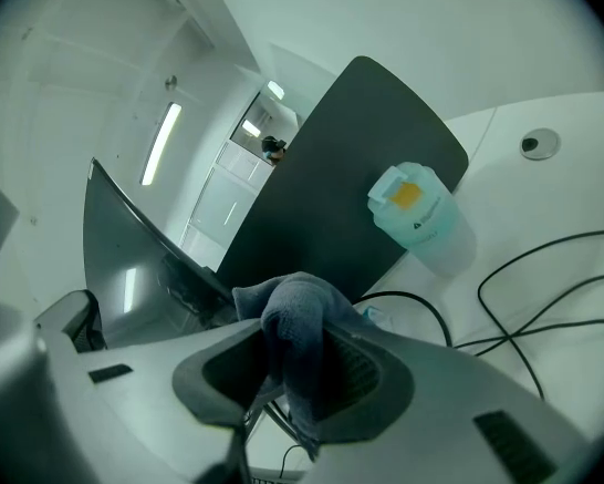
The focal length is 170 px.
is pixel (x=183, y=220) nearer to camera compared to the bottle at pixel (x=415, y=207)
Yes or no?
No.

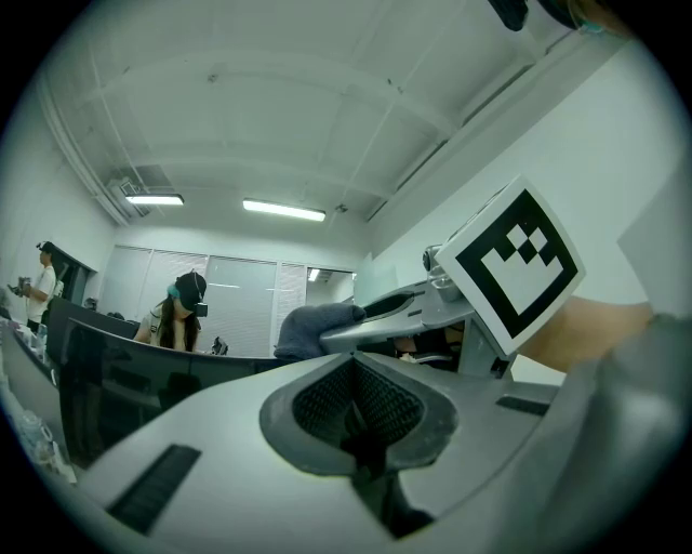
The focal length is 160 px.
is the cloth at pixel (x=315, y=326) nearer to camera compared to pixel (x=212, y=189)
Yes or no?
Yes.

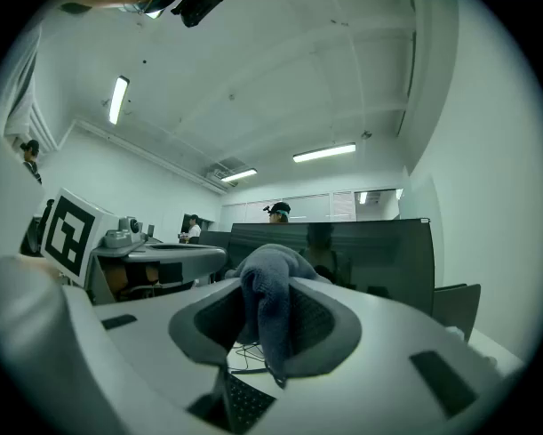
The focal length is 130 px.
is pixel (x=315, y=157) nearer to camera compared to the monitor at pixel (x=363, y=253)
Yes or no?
No.

